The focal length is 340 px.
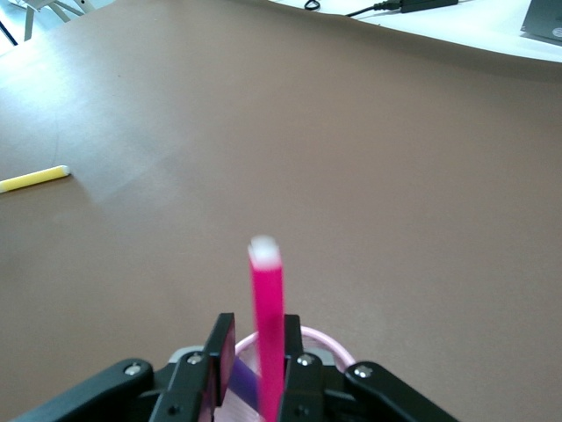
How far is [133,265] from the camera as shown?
0.37m

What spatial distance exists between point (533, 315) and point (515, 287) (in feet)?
0.08

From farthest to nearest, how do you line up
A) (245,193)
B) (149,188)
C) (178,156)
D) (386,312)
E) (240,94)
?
(240,94), (178,156), (149,188), (245,193), (386,312)

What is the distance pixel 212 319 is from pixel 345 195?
194 millimetres

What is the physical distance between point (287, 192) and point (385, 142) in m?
0.14

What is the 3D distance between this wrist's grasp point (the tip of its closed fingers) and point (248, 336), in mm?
147

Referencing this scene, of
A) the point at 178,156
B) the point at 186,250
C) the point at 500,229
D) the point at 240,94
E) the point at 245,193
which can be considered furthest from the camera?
the point at 240,94

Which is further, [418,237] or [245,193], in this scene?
[245,193]

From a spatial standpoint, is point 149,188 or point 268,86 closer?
point 149,188

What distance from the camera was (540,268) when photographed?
0.974 ft

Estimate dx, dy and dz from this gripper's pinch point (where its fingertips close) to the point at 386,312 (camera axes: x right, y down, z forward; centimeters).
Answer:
(10.1, 2.7, 13.1)

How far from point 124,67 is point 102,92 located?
9.6 cm

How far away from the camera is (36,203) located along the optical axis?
47.2 cm

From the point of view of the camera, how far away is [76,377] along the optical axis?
0.996 feet

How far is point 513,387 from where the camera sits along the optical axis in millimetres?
246

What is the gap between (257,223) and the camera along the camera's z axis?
0.38 meters

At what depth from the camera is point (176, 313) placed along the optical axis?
0.33 metres

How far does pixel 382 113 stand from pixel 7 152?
616 millimetres

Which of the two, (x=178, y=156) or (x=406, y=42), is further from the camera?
(x=406, y=42)

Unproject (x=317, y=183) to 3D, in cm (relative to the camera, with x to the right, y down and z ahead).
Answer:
(4.1, -3.5, 40.5)

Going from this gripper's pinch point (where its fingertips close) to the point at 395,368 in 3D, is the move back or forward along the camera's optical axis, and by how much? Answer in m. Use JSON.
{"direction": "forward", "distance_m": 0.102}

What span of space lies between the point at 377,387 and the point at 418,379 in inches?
7.45

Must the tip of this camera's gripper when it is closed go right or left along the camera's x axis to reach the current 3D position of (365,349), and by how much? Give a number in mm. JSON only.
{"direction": "right", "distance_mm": 79}

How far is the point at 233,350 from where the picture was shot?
152mm

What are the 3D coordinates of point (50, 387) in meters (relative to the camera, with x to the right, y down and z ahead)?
(-0.209, 0.157, 0.302)

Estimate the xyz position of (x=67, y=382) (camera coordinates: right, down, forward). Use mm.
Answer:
(-194, 153, 302)

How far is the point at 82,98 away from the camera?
653mm
